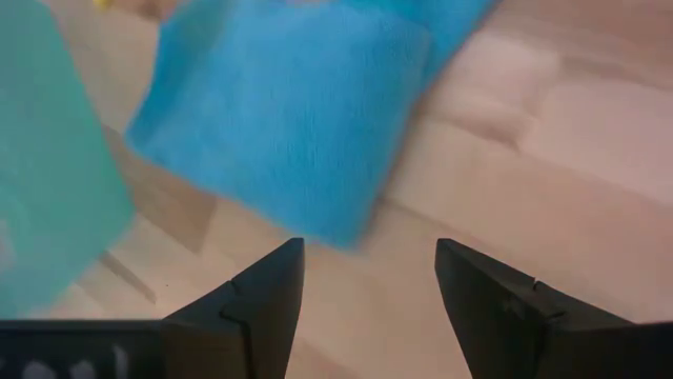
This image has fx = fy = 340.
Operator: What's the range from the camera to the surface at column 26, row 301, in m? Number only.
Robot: 0.312
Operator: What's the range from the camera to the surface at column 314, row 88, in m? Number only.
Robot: 0.152
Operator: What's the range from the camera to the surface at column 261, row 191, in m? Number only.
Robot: 0.165
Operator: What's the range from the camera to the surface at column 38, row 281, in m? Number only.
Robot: 0.306
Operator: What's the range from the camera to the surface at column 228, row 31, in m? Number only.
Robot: 0.172
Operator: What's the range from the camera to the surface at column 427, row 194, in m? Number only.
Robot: 0.167
